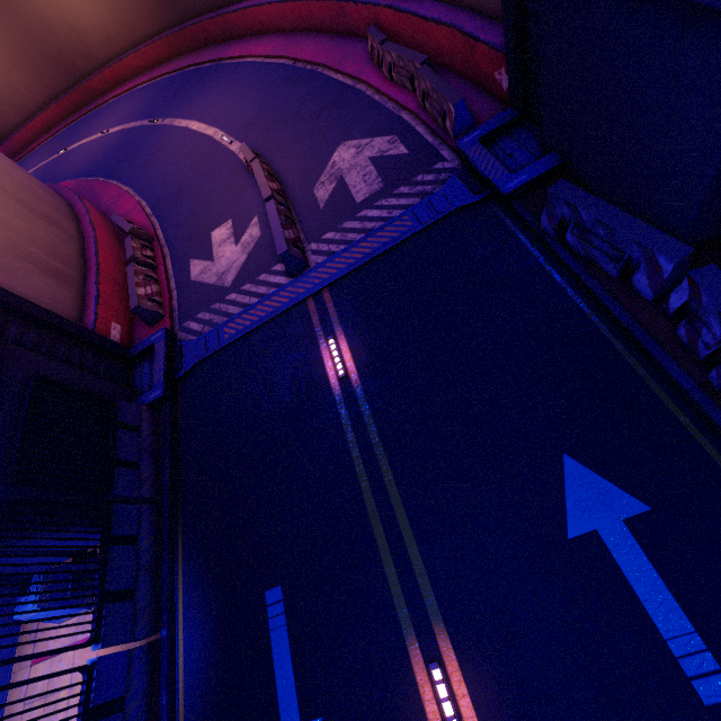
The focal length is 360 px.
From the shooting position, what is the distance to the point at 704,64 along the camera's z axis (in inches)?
158

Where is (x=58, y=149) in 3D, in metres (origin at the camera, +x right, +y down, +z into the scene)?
(-25.09, -17.52, 29.91)

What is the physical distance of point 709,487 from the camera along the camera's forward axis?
4750mm

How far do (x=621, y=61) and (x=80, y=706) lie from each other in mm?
12716

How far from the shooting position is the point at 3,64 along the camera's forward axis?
30094mm

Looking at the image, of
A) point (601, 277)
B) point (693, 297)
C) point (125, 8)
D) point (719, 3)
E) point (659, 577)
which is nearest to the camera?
point (719, 3)

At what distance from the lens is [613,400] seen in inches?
221

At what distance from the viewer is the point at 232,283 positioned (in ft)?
37.0

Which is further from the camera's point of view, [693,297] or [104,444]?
[104,444]

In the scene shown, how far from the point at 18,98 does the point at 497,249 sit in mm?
46817

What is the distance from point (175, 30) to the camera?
23.7 meters

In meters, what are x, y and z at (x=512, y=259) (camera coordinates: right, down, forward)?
(3.13, -2.08, 7.44)

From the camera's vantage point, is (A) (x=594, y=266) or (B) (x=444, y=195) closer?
(A) (x=594, y=266)

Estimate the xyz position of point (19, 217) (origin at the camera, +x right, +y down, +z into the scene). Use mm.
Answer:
(-11159, -4667, 11805)

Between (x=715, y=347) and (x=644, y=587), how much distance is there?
3.27 meters

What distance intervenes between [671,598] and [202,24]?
3240 centimetres

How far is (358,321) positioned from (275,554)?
16.8ft

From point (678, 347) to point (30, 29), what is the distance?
45.1 m

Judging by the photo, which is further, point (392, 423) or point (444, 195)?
point (444, 195)

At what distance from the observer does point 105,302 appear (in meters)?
11.9

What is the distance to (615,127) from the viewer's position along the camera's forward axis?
5.71m

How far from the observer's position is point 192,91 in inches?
837

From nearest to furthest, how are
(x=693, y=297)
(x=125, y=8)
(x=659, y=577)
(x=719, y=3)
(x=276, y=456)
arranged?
(x=719, y=3), (x=659, y=577), (x=693, y=297), (x=276, y=456), (x=125, y=8)
